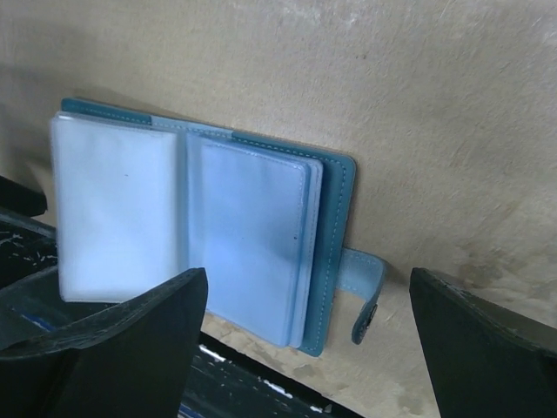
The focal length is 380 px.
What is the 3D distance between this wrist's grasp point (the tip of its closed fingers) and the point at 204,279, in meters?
0.04

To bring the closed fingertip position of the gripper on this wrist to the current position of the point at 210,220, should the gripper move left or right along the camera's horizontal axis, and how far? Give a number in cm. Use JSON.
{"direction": "left", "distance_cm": 4.4}

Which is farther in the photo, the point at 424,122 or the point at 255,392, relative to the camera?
the point at 255,392

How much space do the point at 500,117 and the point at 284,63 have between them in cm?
8.3

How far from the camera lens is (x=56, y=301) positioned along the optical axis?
289 mm

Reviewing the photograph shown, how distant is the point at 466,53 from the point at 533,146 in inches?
1.51

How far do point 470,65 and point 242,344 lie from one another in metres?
0.18

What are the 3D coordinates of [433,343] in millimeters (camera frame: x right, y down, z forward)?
(49, 43, 115)

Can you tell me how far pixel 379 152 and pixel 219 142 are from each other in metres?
0.07

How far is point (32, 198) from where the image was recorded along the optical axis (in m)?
0.25

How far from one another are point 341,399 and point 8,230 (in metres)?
0.18

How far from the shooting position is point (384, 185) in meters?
0.15

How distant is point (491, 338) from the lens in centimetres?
7.8

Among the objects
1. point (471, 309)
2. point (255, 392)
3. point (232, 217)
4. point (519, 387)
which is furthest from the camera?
point (255, 392)

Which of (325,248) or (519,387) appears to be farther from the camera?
(325,248)

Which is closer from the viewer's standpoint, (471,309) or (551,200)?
(471,309)

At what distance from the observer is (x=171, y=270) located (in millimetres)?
206

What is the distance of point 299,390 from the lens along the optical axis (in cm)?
20.9

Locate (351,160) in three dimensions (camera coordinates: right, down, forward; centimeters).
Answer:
(2.9, -1.9, 15.0)

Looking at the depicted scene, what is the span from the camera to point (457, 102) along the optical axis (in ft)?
0.41

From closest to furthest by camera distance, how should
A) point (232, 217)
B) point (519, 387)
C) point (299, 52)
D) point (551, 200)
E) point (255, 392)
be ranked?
1. point (519, 387)
2. point (551, 200)
3. point (299, 52)
4. point (232, 217)
5. point (255, 392)

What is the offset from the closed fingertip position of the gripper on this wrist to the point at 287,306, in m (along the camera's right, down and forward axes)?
(-0.007, 0.017, 0.028)

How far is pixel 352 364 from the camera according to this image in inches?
7.34

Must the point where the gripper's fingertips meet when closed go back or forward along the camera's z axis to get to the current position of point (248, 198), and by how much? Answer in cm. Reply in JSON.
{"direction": "forward", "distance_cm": 2.1}

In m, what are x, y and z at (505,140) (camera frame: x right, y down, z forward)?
(0.078, -0.023, 0.123)

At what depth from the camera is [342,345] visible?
18.5cm

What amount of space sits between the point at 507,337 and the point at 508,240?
0.07 meters
